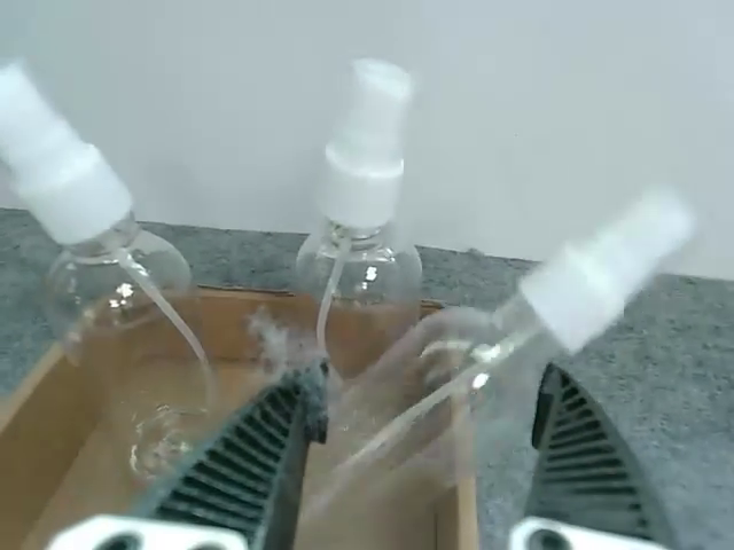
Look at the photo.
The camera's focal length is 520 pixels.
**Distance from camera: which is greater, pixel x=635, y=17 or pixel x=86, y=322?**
pixel x=635, y=17

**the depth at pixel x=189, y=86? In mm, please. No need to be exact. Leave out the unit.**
280

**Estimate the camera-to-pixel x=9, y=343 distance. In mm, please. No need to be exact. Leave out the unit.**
252

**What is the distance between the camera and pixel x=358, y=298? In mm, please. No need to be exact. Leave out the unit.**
160

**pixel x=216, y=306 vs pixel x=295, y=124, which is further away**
pixel x=295, y=124

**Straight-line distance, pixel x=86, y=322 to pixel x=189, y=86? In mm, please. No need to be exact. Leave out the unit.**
178

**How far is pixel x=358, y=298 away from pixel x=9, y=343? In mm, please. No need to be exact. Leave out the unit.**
198

